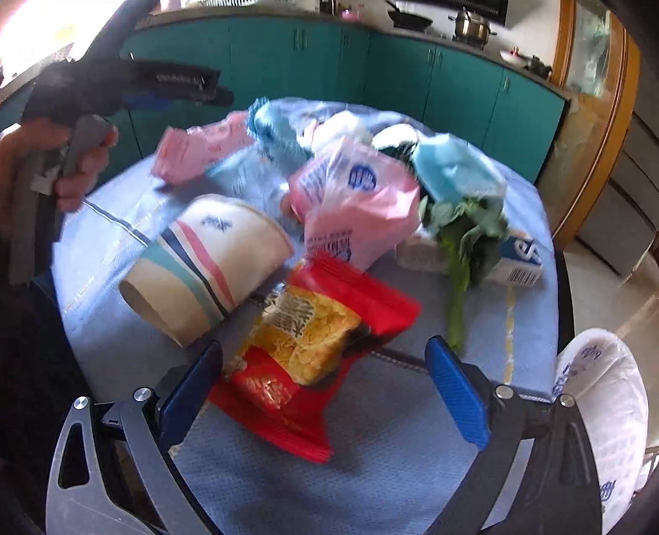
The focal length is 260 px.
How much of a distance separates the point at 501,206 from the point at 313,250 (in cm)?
13.5

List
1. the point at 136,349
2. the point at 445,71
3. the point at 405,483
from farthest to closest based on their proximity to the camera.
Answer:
1. the point at 445,71
2. the point at 136,349
3. the point at 405,483

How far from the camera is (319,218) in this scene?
0.125m

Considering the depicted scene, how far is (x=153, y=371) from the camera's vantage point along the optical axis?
114 mm

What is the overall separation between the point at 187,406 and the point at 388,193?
12.9cm

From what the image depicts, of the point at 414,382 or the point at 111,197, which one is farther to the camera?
the point at 111,197

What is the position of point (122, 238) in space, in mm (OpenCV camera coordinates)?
(-189, -27, 178)

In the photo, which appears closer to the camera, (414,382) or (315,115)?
(414,382)

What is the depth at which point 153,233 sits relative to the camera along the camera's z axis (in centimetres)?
18.4

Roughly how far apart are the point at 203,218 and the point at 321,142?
0.398 ft

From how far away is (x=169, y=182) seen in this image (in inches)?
8.88

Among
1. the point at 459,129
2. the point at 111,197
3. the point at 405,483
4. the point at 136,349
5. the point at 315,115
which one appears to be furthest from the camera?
the point at 459,129

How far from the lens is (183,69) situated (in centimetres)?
10.0

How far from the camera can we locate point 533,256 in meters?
0.167

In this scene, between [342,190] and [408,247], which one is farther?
[408,247]

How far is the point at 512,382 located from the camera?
0.121 m

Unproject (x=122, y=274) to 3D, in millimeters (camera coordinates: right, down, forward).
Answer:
(-163, 5, 154)

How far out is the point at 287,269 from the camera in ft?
0.551

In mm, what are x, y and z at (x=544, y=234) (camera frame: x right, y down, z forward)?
(256, -40, 224)

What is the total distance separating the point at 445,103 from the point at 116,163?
1.660m

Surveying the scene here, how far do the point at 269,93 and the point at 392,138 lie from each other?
0.851 meters

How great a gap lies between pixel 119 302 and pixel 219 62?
80.9 centimetres

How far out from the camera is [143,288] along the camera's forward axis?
93mm
